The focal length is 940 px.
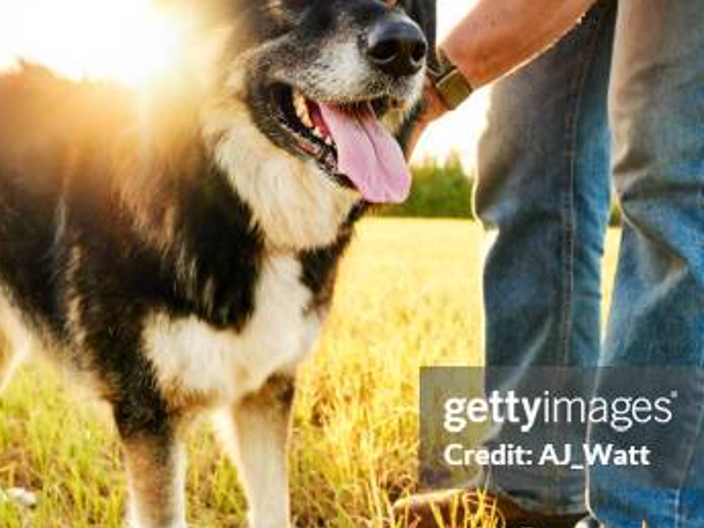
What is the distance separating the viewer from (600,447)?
227 centimetres

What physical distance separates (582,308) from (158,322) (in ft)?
4.43

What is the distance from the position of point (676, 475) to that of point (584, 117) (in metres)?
1.10

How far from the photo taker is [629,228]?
2244 millimetres

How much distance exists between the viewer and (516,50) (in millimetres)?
2164

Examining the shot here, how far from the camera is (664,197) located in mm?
2124

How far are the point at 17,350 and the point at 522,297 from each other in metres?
1.70

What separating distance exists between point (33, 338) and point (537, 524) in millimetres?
1654

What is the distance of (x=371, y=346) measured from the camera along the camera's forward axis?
4415mm

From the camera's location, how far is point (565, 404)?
2993 mm

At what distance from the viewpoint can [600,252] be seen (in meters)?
2.99

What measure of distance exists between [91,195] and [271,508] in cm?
102

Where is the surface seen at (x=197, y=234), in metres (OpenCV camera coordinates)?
(-0.38, -0.07, 2.30)

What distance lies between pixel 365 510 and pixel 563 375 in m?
0.76

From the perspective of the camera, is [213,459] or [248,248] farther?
[213,459]

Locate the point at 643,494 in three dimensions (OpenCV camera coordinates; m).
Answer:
(0.67, 0.53, 2.17)

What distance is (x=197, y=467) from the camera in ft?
10.7

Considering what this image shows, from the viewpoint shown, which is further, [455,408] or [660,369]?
[455,408]

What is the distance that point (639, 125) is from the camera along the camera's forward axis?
2.14 meters

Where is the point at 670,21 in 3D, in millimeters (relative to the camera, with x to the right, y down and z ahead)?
(693, -529, 2094)

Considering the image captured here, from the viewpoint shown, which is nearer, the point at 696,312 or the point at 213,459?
the point at 696,312
